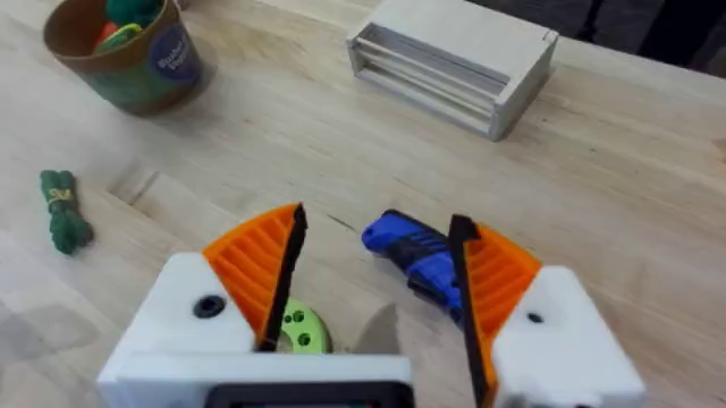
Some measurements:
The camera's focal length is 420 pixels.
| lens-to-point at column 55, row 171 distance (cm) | 45 |
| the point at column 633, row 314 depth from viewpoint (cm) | 32 |
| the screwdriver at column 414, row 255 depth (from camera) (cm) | 33 |
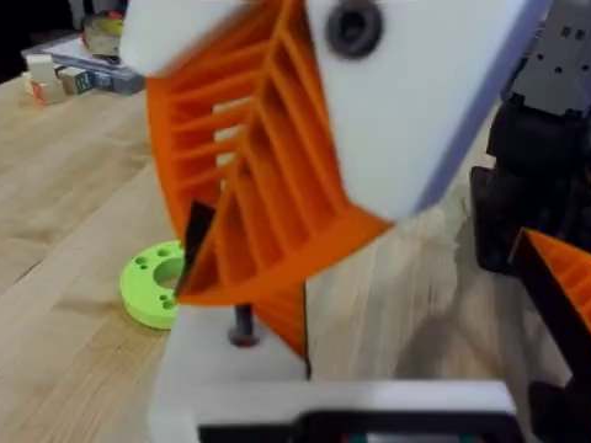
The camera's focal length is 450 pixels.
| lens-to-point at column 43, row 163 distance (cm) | 52 |
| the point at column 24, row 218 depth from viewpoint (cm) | 44 |
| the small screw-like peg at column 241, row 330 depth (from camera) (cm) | 12 |
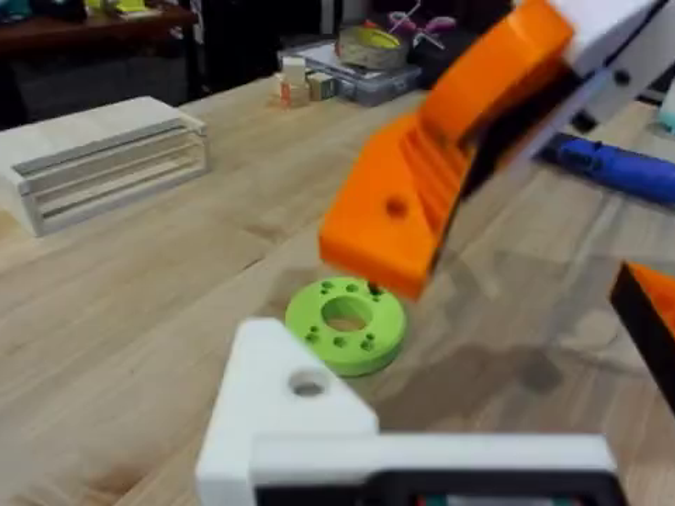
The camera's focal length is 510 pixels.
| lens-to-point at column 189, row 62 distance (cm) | 276 |
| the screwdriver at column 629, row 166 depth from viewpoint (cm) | 56 |
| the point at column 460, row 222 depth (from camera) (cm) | 51 |
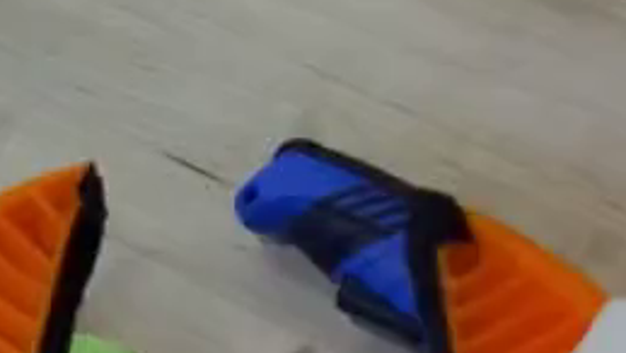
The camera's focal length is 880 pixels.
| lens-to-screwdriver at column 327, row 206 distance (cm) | 29 |
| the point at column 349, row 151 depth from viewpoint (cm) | 38 |
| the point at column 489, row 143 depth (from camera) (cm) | 37 |
